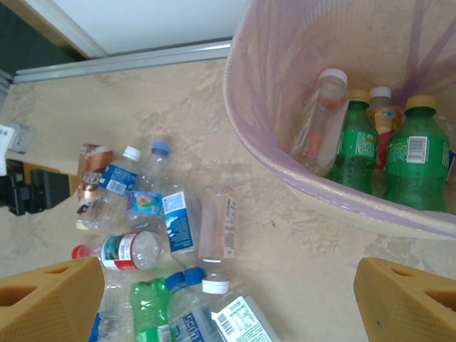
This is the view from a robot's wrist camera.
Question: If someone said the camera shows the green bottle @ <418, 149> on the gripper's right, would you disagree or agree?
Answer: Agree.

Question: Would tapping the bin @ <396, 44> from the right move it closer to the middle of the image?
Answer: Yes.

